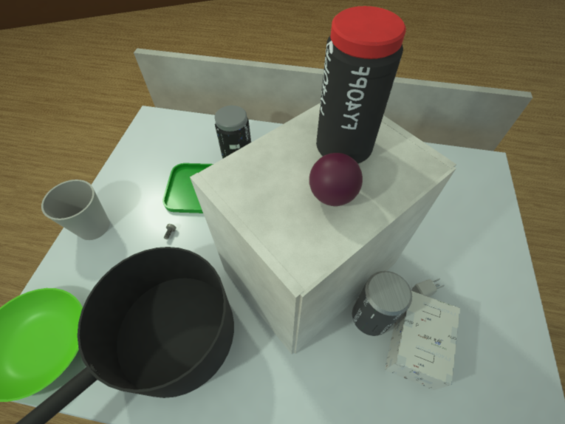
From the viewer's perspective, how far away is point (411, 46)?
2.365 meters

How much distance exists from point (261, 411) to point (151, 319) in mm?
233

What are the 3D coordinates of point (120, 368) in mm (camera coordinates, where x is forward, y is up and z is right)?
(522, -243, -253)

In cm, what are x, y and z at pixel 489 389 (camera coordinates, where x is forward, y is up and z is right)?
(50.8, -27.2, 31.7)

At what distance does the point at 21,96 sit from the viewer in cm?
208.3

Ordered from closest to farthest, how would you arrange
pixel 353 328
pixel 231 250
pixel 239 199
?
pixel 239 199 < pixel 231 250 < pixel 353 328

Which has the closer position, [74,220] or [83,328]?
[83,328]

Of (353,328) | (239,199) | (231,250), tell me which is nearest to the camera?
(239,199)

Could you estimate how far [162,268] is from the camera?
0.568 m

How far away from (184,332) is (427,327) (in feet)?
1.266

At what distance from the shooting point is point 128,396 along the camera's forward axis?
0.508m

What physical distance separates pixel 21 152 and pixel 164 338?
1837mm

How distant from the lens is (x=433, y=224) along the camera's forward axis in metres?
0.672

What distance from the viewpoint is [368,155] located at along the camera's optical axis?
15.68 inches

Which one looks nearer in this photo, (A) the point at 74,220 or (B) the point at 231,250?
(B) the point at 231,250

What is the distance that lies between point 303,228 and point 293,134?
0.144 metres

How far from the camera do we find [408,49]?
2.350 meters

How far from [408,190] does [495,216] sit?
420mm

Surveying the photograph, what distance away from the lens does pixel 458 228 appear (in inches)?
26.25

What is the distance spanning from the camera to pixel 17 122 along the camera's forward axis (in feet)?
6.406

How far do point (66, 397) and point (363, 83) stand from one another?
487mm

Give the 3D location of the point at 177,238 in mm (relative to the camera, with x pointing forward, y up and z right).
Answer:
(660, -52, -207)
